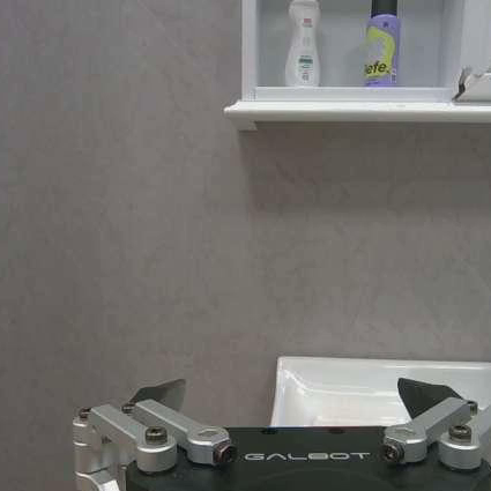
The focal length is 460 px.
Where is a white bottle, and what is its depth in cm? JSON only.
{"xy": [304, 66], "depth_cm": 61.4}
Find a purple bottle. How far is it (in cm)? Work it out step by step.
Pixel: (384, 29)
Opposite edges: (366, 42), (398, 44)
Size in pixels = sqrt((398 - 366)^2 + (44 - 42)^2) = 32 px
Real size: about 4.3 cm
Distance = focal length * real size / size in pixels = 460 * 4.3 / 32 = 61.8 cm
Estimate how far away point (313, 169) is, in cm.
71.4
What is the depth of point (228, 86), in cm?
69.9
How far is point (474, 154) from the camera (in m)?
0.693
